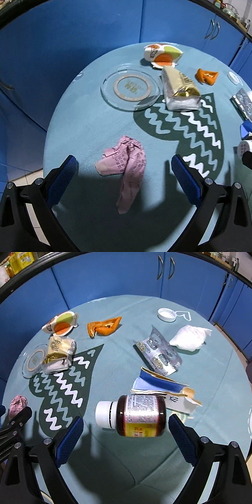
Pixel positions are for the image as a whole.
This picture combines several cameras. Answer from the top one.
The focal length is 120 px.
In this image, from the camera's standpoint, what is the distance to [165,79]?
0.163 m

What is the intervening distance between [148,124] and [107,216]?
0.381 ft

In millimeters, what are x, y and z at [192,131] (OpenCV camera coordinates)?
(87, 7, 141)

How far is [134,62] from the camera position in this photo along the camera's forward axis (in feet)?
0.661

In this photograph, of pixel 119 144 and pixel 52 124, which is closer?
pixel 119 144

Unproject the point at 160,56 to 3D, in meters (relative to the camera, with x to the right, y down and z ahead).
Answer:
(0.060, -0.122, 0.179)

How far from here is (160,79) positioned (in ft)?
0.591

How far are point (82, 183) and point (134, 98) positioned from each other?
12.5 cm

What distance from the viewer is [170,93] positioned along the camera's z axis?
14.9cm

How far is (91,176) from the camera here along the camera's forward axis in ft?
0.380

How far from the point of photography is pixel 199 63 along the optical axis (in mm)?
219

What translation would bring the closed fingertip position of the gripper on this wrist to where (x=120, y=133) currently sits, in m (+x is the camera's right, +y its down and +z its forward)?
(-0.003, -0.026, 0.008)

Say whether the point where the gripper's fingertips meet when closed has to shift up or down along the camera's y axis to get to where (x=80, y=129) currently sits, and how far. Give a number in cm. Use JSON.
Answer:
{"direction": "up", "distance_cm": 2.9}

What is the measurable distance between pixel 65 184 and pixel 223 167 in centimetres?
18.9

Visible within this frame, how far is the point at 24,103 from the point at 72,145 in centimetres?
23.6

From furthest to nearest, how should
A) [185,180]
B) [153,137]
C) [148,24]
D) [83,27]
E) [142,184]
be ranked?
1. [148,24]
2. [83,27]
3. [153,137]
4. [142,184]
5. [185,180]

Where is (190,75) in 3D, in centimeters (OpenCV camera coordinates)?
(12.6, -9.6, 19.2)

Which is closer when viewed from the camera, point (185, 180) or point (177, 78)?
point (185, 180)

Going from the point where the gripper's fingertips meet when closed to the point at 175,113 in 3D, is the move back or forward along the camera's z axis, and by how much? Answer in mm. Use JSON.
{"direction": "forward", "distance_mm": 22}

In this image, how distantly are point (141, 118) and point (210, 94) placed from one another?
0.143 metres

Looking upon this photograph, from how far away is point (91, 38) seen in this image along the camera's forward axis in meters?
0.195

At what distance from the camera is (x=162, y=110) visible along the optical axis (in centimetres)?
15.4

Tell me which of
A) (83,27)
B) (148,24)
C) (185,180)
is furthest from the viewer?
(148,24)

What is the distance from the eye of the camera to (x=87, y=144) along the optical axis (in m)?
0.132

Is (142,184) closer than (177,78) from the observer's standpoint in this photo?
Yes

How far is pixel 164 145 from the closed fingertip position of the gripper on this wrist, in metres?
0.048

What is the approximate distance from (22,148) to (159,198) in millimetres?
527
